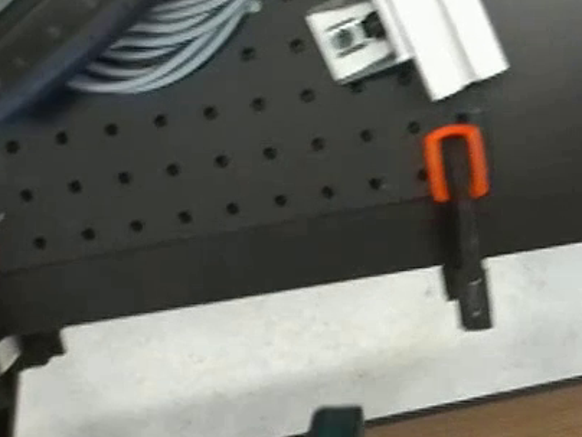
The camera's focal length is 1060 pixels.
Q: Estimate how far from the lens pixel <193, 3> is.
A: Roughly 55.8 centimeters.
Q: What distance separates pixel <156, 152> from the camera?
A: Roughly 58.4 centimeters.
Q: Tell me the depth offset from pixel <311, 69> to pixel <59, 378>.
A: Roughly 78.1 centimeters.
